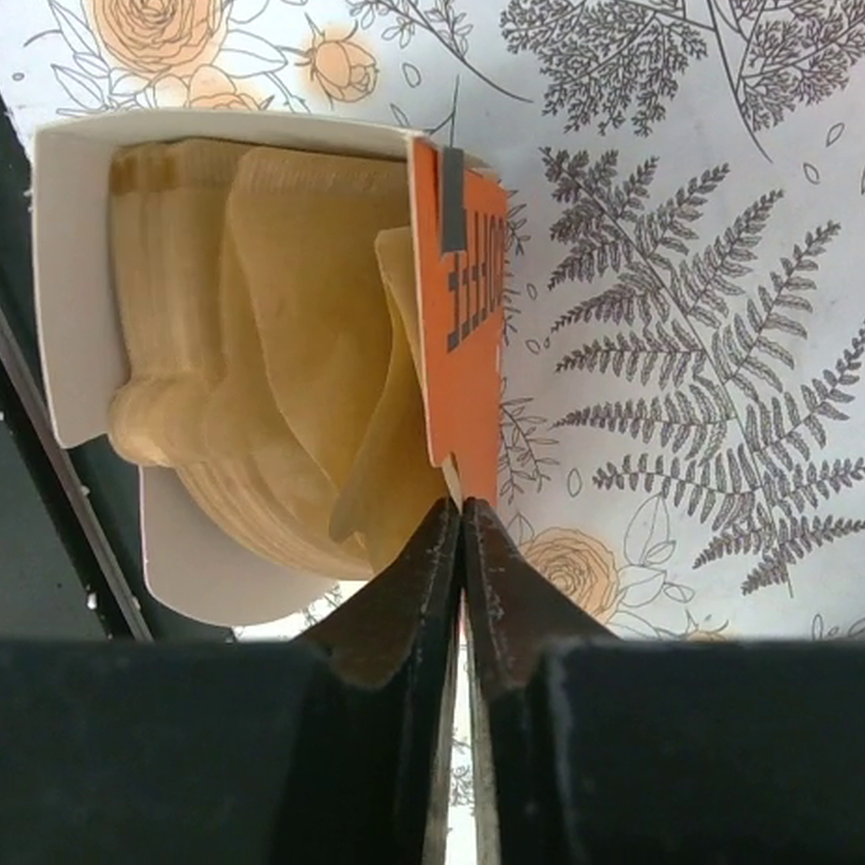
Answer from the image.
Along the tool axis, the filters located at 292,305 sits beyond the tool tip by 21 mm.
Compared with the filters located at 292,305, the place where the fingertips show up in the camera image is lower.
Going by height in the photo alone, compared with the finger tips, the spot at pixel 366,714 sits lower.
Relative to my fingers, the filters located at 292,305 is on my left.
